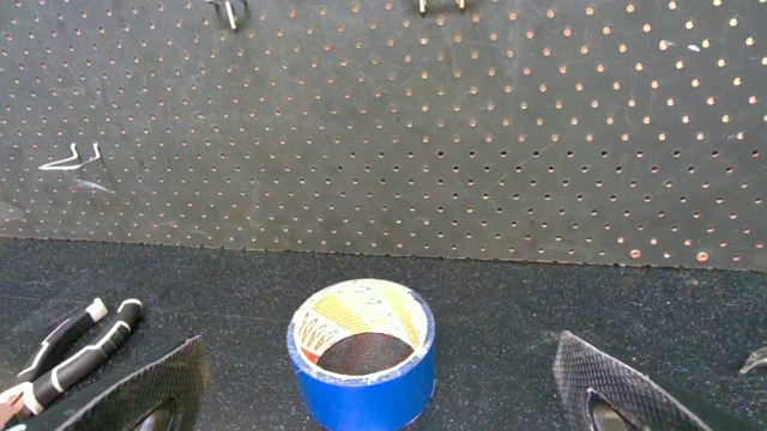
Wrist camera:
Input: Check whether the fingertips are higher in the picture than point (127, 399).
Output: yes
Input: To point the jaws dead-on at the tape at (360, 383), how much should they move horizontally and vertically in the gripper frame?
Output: 1.3 cm to the left, 10.0 cm down
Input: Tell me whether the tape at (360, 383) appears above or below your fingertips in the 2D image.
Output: below
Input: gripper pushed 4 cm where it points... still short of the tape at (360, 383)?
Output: yes
